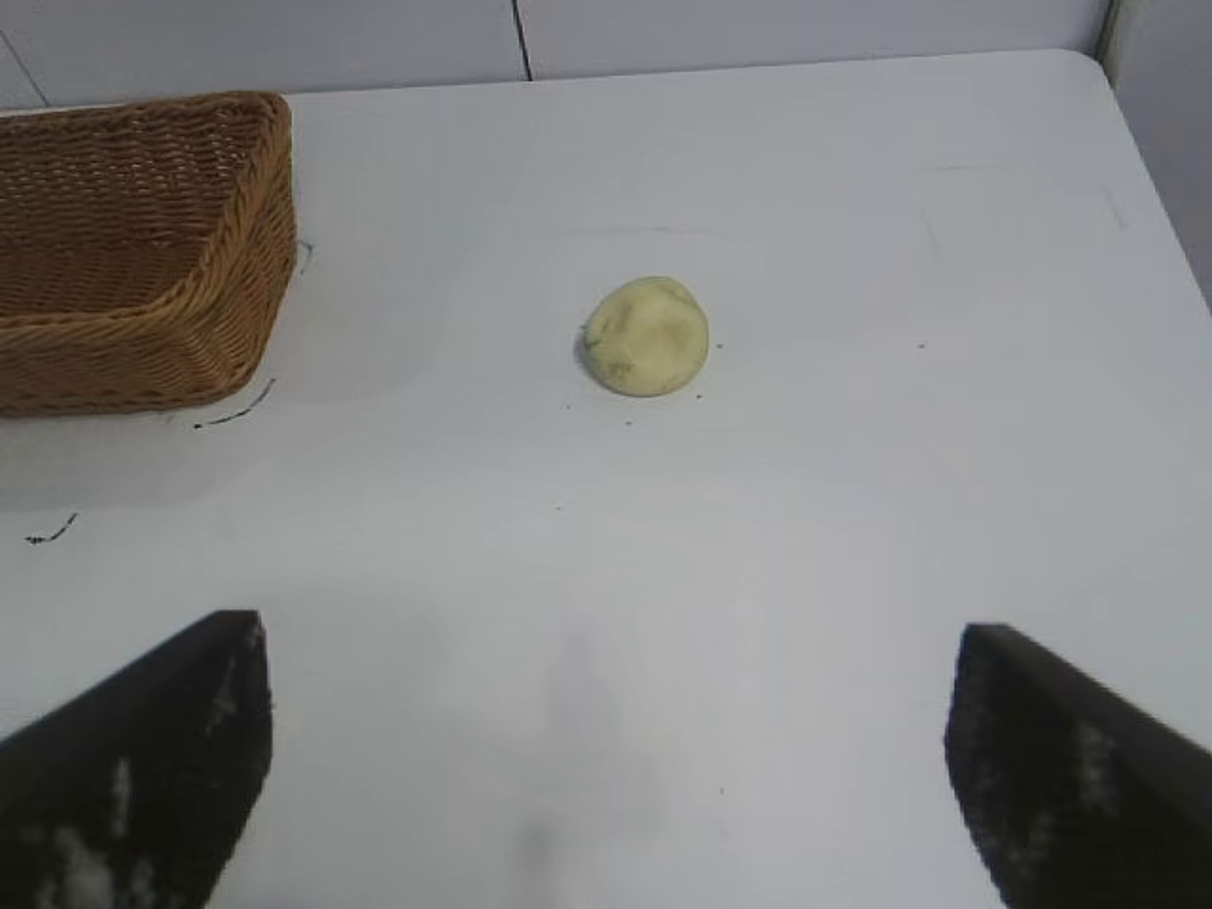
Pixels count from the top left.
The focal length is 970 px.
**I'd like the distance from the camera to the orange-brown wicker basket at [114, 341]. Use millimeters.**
About 446 mm.

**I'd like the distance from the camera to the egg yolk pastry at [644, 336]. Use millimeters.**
About 480 mm.

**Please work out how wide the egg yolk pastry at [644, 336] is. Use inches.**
About 2.7 in.

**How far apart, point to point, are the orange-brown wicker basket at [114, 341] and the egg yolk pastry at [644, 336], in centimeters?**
About 24.5 cm.

